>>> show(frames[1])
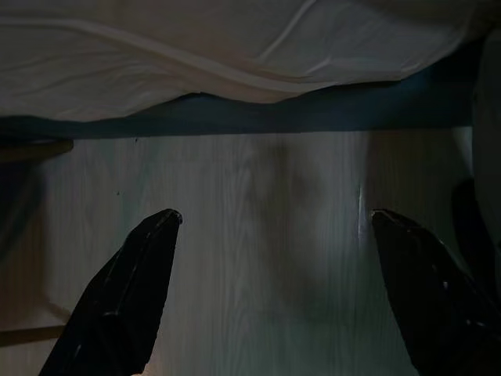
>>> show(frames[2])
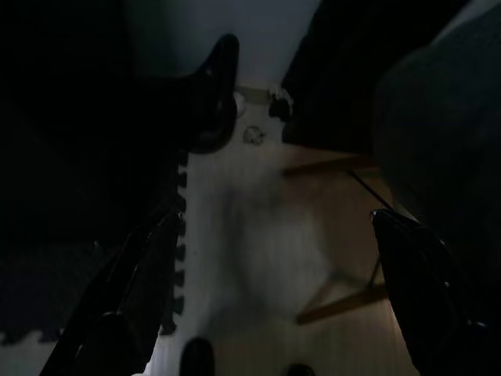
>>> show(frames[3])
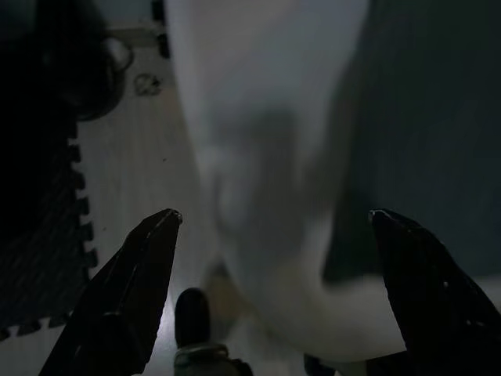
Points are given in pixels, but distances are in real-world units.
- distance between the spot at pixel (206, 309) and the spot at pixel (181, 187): 25.0 cm
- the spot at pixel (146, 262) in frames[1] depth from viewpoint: 8.1 cm
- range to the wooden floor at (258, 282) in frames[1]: 51.5 cm
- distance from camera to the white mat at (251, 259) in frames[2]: 68.7 cm
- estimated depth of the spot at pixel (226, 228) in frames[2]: 70.2 cm
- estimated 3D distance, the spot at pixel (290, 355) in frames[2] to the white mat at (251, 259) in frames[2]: 20.3 cm
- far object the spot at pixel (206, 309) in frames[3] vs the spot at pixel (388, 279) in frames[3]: the spot at pixel (206, 309) in frames[3]
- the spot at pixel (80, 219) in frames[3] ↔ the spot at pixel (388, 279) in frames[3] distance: 64.0 cm
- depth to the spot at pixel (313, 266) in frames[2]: 72.3 cm
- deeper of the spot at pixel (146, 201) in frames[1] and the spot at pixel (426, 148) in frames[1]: the spot at pixel (146, 201) in frames[1]
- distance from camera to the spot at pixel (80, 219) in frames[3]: 61.7 cm
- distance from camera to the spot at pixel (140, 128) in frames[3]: 67.9 cm
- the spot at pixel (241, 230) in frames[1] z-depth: 52.9 cm
